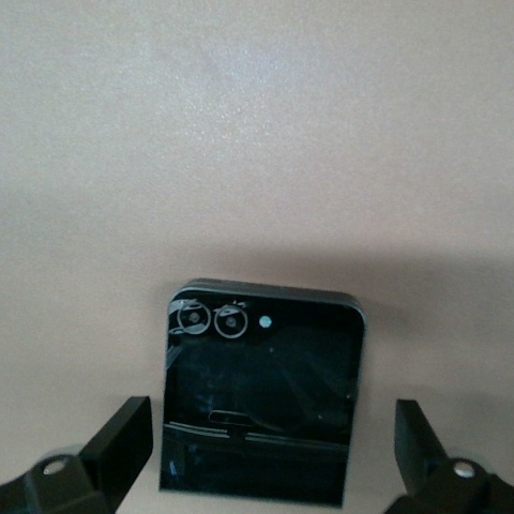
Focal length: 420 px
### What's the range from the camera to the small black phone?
6 in.

